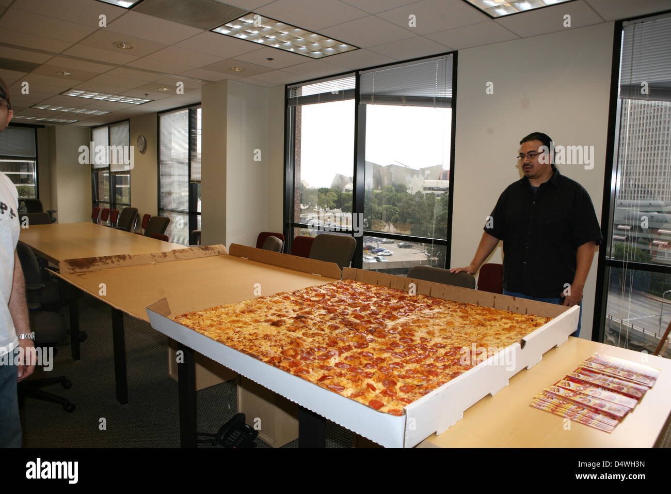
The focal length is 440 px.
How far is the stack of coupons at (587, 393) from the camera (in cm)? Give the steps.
Edges: (530, 405), (659, 370)
Real size ≈ 38.1 cm
Size in the image = √((659 - 530)² + (405 - 370)²) = 134 px
Depth = focal length × real size / size in the image = 440 × 38.1 / 134 = 125.1 cm
